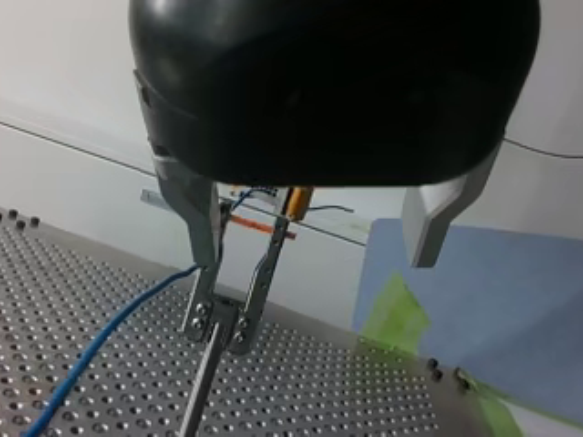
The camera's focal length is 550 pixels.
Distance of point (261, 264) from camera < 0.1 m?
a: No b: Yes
a

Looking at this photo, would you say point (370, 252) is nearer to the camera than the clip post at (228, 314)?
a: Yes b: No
b

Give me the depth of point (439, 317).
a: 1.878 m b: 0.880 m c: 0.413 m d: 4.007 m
b

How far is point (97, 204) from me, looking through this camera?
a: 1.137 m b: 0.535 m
a

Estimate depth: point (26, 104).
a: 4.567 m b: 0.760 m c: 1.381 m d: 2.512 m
c

